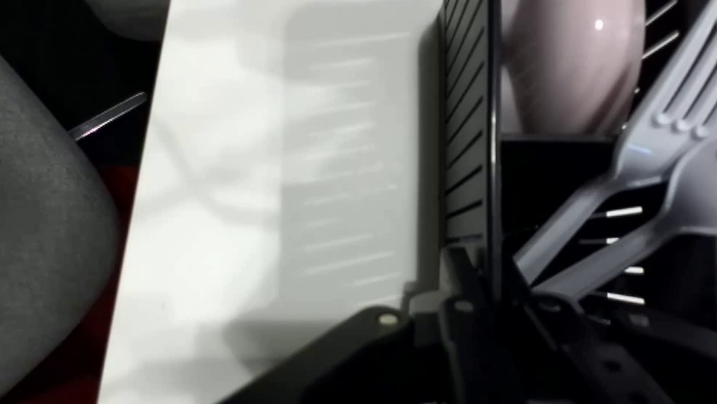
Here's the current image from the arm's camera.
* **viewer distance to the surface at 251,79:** 25.2 centimetres
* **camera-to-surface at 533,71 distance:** 17.1 centimetres
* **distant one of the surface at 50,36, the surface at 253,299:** The surface at 50,36
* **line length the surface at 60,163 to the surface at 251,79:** 24.3 centimetres
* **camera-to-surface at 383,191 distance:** 25.0 centimetres
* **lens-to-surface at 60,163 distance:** 41.7 centimetres
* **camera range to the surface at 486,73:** 15.5 centimetres
